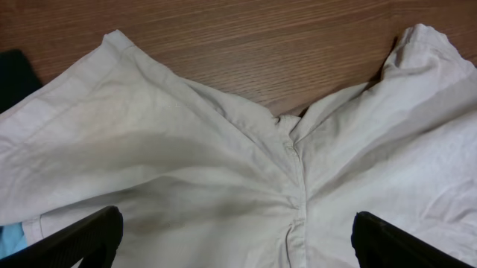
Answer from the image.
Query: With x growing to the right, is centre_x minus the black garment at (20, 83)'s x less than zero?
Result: no
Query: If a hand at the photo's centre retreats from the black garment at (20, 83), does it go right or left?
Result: right
